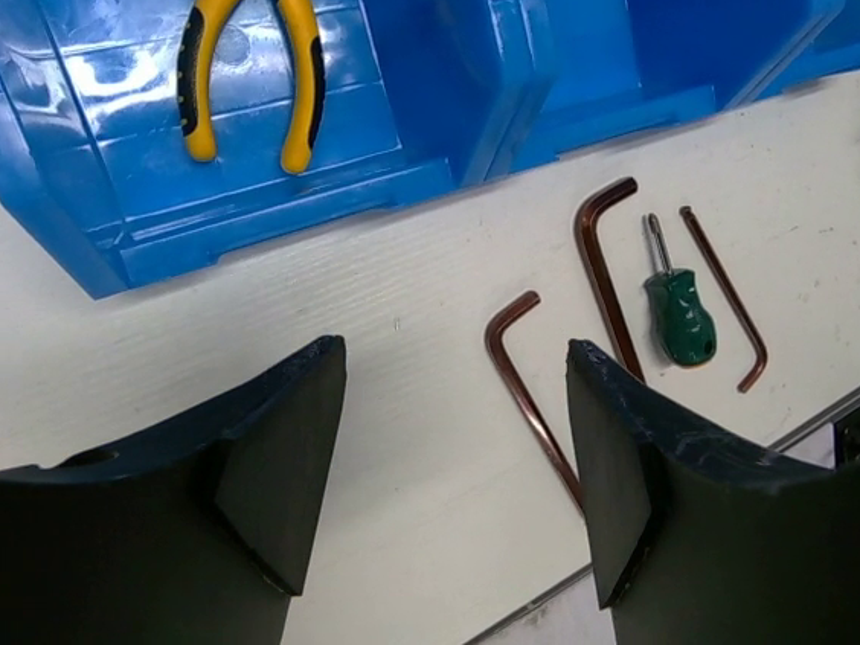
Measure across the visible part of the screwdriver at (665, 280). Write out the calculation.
Real size ≈ 8.7 cm
Endpoints: (646, 232), (700, 365)
Apparent size = √((700 - 646)² + (365 - 232)²) = 144 px
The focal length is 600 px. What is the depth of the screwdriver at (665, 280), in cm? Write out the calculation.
Depth = focal length · real size / apparent size = 600 · 8.7 / 144 = 36.2 cm
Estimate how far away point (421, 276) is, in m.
0.31
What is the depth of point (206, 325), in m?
0.27
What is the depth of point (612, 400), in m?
0.10
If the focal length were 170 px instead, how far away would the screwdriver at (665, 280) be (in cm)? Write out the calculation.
Depth = focal length · real size / apparent size = 170 · 8.7 / 144 = 10.3 cm
